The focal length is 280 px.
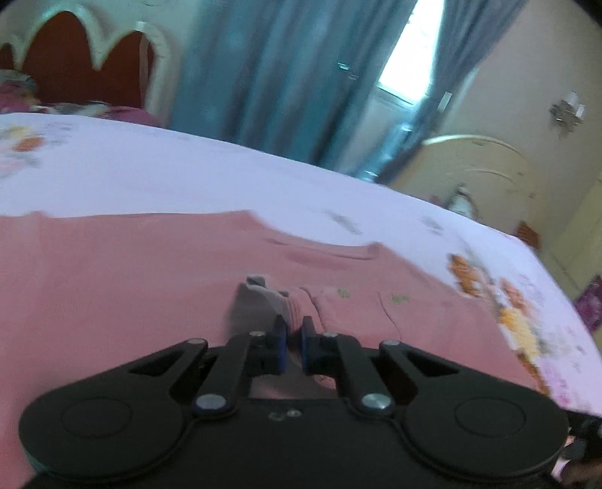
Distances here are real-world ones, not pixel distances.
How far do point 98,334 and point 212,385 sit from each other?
5.46 inches

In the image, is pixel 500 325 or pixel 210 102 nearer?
pixel 500 325

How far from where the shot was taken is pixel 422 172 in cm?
143.8

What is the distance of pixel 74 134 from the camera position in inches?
13.09

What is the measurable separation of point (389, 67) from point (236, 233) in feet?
4.277

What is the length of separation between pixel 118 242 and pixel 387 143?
1.410 meters

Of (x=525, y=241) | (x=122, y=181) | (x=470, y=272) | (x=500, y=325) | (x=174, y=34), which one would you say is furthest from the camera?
(x=525, y=241)

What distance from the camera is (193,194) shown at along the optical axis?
0.322 m

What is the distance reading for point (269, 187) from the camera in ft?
1.308

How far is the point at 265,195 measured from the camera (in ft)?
1.235

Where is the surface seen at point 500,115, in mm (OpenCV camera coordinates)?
(1297, -876, 1235)

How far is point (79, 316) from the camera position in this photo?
15.1 centimetres

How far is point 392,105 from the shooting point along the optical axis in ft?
4.122

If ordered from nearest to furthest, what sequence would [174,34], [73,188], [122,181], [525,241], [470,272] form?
[73,188] < [122,181] < [470,272] < [174,34] < [525,241]

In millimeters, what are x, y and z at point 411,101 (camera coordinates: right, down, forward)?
(613, -798, 1208)

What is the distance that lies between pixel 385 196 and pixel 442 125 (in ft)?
3.985

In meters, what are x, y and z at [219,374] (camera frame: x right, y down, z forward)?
(-0.021, 0.034, 0.074)

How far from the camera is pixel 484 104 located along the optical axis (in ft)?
3.973

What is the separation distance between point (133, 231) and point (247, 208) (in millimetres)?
143

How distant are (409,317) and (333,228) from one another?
17.3 centimetres

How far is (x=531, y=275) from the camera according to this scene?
593 millimetres

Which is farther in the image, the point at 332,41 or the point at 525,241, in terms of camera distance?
the point at 525,241
